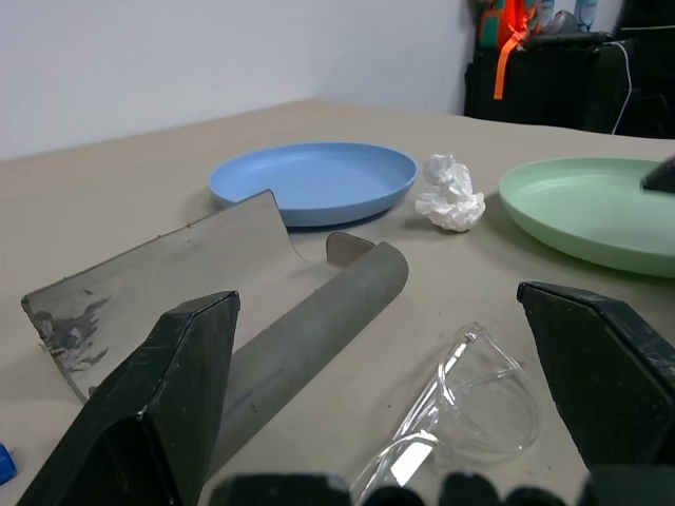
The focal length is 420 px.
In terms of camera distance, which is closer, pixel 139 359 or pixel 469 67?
pixel 139 359

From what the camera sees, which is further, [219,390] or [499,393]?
[499,393]

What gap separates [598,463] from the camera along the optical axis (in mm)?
74

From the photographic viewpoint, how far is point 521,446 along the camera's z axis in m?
0.15

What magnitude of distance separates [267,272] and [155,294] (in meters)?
0.07

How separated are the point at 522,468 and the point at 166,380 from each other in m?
0.14

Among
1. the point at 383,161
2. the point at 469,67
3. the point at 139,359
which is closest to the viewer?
the point at 139,359

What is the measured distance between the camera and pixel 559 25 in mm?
969

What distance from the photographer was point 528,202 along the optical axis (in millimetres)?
336

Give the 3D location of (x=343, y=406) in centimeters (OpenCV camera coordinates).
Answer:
(0.2, 6.3, 17.2)

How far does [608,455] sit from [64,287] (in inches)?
7.43

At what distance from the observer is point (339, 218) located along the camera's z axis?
1.019 ft

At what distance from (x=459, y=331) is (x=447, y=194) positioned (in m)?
0.12

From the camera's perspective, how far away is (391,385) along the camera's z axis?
0.18 metres

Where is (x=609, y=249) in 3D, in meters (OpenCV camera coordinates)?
(0.156, -0.003, 0.237)

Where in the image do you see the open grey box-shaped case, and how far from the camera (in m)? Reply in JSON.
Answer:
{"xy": [327, 314], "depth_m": 0.189}

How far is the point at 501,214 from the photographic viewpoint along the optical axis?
1.078ft

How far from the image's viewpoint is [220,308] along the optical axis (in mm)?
92

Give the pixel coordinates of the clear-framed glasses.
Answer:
(455,406)
